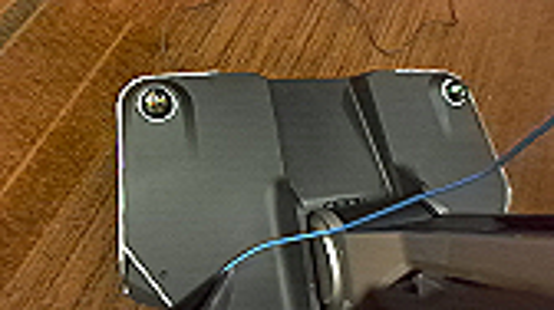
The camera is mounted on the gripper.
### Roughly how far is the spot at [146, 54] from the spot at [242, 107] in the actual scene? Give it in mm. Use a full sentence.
The straight-line distance between the spot at [146, 54] and the spot at [242, 107] is 413 millimeters.

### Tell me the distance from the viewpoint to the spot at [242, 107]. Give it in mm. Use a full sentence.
The spot at [242, 107] is at a depth of 461 millimeters.

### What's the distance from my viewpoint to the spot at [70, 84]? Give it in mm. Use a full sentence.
The spot at [70, 84] appears at a camera distance of 670 millimeters.

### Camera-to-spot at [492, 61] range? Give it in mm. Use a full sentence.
Along the camera's viewing axis, the spot at [492, 61] is 1031 millimeters out.

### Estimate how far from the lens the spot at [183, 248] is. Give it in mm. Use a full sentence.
Seen from the camera, the spot at [183, 248] lies at a depth of 385 millimeters.

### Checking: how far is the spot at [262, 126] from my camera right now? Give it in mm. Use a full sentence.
Measured from the camera, the spot at [262, 126] is 457 millimeters away.

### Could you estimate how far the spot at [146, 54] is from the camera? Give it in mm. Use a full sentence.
The depth of the spot at [146, 54] is 728 millimeters.

